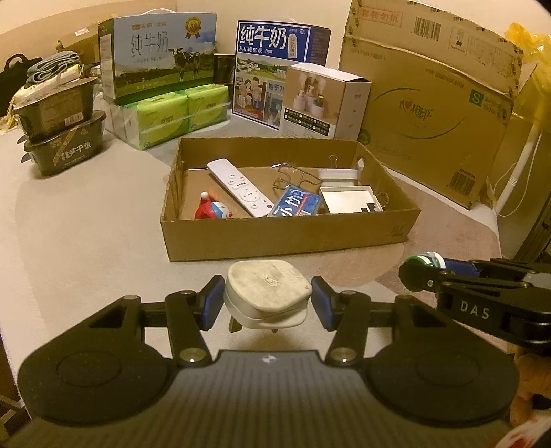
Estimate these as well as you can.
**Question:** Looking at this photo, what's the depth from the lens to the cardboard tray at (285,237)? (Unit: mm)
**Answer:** About 289mm.

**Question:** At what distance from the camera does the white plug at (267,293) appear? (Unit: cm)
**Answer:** Approximately 13.1cm.

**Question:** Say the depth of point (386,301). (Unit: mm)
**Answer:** 274mm.

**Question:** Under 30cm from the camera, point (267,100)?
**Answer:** Nope

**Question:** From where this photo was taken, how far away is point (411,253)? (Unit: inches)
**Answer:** That's 13.3in.

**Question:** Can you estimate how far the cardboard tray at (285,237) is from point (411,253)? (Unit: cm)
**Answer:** Somewhere around 20.1cm.

